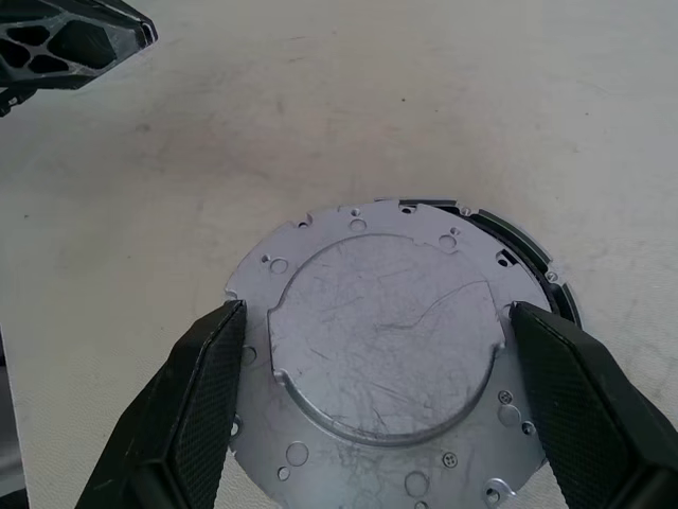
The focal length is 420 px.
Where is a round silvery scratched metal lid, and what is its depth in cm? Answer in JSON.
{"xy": [382, 395], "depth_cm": 8.9}
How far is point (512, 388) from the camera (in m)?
0.092
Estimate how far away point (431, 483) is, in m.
0.083
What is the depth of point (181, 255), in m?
0.181
